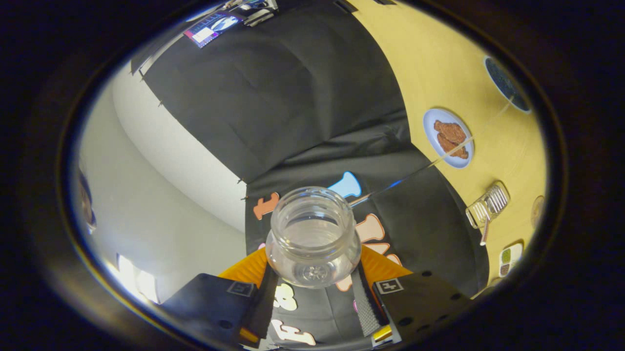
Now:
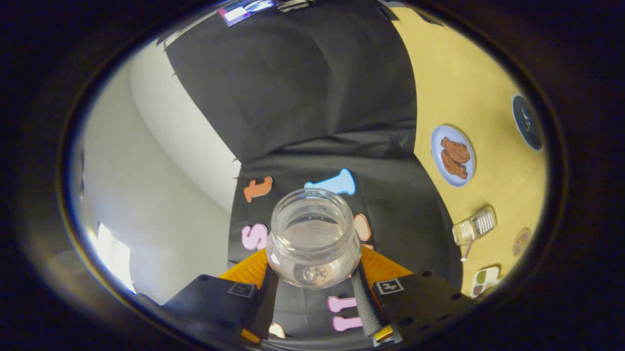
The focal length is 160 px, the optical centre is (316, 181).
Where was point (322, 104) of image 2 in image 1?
[312, 112]
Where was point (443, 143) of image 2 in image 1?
[436, 126]
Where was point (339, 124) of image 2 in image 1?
[332, 128]
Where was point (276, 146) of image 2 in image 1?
[276, 161]
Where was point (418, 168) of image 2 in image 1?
[419, 157]
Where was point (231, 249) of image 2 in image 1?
hidden
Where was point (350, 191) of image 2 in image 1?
[356, 193]
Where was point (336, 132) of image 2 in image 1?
[331, 137]
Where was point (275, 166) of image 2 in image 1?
[279, 181]
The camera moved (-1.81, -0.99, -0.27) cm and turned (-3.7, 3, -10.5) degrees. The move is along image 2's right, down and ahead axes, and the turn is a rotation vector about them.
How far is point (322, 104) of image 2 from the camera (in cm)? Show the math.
Same point in image 1: (312, 112)
Lens distortion: too large to triangulate
Estimated depth: about 86.0 cm
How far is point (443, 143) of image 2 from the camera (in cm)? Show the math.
Same point in image 1: (436, 126)
Lens distortion: too large to triangulate
Estimated depth: about 36.0 cm
